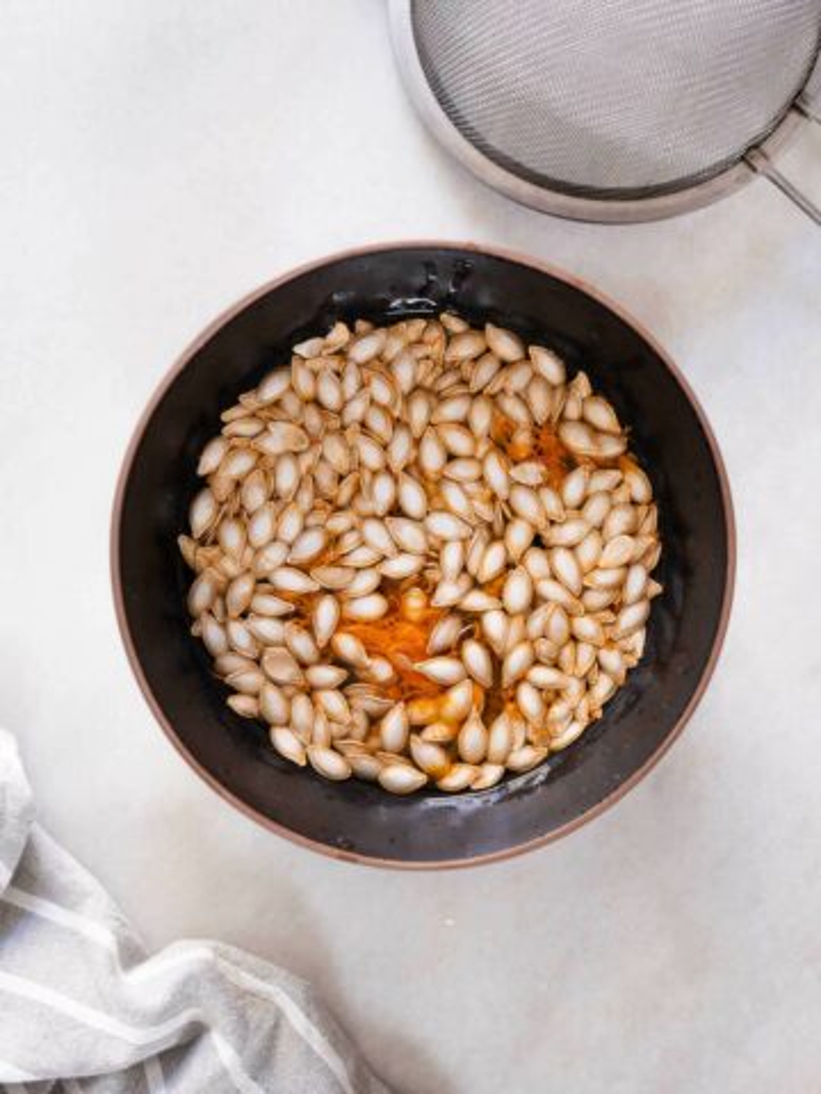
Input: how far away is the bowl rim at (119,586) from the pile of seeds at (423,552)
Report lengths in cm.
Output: 10.2 centimeters or so.
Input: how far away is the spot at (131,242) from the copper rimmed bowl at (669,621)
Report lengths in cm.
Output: 21.5 centimeters or so.
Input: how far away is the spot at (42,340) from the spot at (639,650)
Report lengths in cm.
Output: 22.1 centimeters or so.
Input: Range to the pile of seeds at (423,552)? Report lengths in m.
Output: Maybe 0.613 meters.
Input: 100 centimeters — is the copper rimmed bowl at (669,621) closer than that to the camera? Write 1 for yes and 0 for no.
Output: 1
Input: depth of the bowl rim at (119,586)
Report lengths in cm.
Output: About 56.6 centimeters.
